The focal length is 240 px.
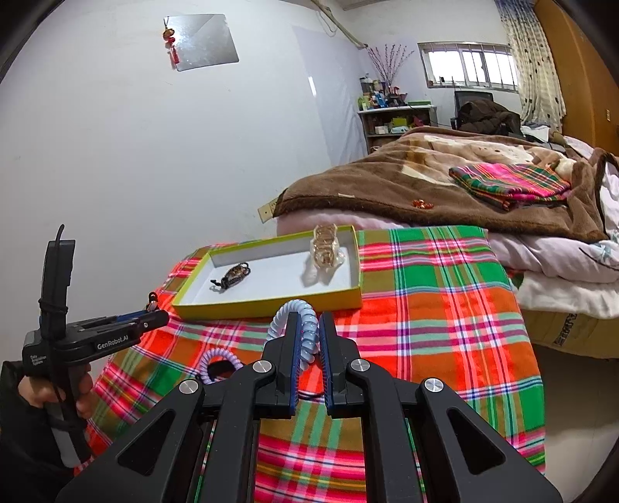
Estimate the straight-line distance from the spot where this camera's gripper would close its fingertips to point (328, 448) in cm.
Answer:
12.0

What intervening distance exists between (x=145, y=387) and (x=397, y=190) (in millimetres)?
652

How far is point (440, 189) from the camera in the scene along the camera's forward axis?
0.54 m

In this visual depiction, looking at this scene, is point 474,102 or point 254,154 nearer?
point 254,154

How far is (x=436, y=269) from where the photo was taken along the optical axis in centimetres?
28.5

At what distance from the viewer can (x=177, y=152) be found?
862 mm

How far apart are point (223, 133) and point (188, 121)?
0.647ft

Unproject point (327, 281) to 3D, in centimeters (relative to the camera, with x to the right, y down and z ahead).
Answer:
(2.6, 3.0, 32.5)

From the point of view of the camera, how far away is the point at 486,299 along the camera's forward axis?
217 millimetres

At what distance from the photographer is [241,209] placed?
1.20 meters

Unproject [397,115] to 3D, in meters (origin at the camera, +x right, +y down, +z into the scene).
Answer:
(0.874, -1.410, 1.895)

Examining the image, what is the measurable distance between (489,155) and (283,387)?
1.12 m

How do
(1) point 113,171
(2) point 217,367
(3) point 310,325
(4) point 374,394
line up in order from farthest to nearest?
(1) point 113,171
(2) point 217,367
(3) point 310,325
(4) point 374,394

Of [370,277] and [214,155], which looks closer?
[370,277]

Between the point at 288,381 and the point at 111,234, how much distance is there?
100.6 cm

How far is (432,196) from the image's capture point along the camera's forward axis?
0.53 metres

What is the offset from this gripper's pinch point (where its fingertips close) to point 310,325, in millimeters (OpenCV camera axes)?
(0, 1, 1)

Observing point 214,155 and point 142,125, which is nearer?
point 142,125

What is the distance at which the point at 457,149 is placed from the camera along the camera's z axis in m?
0.80

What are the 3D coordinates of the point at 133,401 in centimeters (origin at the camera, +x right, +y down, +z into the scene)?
(-23.2, 18.9, 20.9)

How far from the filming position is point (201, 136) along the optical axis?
92.8cm

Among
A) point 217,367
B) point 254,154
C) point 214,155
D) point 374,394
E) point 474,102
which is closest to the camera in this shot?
point 374,394

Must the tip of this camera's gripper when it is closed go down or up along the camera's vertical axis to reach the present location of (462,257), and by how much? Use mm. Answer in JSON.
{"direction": "up", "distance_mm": 40}

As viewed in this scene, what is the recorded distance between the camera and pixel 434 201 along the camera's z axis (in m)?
0.52

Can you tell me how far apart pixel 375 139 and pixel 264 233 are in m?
1.59

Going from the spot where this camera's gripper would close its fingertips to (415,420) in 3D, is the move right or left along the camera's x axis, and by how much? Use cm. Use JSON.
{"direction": "right", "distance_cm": 3.5}

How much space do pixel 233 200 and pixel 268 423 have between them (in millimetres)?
1132
